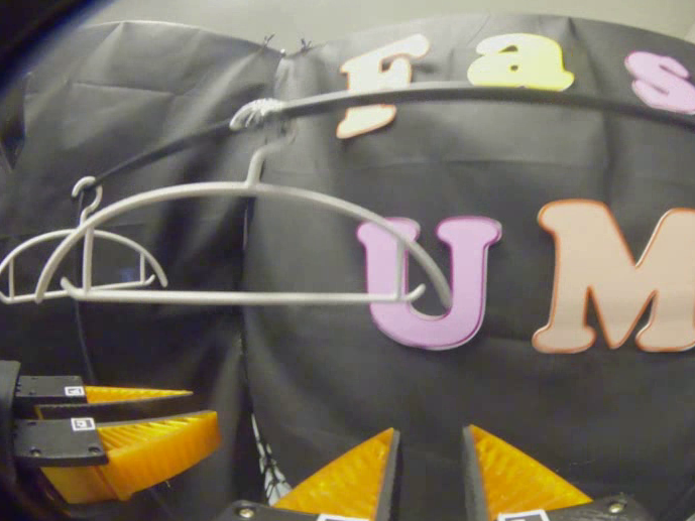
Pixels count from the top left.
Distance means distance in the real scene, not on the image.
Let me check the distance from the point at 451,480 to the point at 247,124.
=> About 0.838m
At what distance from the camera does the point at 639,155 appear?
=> About 0.405m
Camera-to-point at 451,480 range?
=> About 0.557m
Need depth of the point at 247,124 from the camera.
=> About 0.265m
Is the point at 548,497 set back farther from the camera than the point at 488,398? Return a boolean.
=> False
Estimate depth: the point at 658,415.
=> About 0.344m
